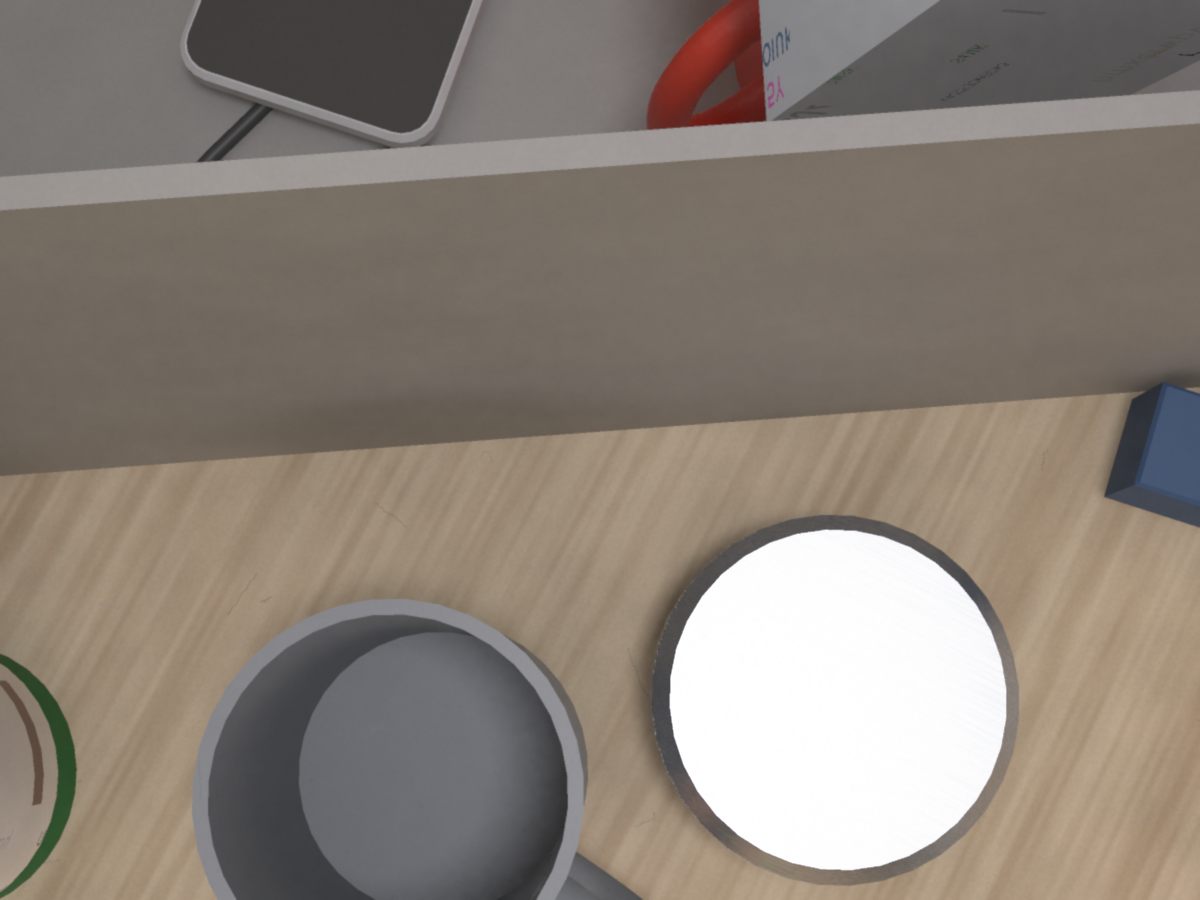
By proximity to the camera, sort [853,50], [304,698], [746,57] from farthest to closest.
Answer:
[746,57] → [304,698] → [853,50]

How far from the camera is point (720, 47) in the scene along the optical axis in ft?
1.137

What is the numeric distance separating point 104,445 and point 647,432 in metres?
0.133

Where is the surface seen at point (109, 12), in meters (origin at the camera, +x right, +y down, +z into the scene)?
(-0.129, -0.115, 0.445)

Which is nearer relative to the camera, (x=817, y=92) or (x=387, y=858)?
(x=817, y=92)

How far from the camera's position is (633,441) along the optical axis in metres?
0.431

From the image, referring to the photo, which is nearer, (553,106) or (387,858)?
(387,858)

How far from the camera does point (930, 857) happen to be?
38.6 cm

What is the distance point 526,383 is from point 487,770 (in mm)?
110

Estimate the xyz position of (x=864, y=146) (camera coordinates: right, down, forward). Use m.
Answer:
(0.033, -0.038, 0.214)

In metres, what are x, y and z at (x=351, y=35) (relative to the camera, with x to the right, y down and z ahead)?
(-0.063, -0.105, 0.431)

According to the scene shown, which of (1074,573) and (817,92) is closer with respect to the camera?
(817,92)

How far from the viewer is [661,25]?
44.4 centimetres

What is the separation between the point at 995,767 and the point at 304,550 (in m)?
0.176

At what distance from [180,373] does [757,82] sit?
0.165 metres

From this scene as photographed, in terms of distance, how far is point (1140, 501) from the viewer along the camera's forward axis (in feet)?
1.376

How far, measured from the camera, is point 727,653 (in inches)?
15.31

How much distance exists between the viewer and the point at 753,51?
41.1 cm

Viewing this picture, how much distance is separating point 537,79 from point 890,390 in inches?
4.93

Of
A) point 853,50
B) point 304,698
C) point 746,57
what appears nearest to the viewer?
point 853,50

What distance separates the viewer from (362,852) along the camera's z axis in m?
0.413

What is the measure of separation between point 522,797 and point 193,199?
234mm

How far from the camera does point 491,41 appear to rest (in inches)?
17.45
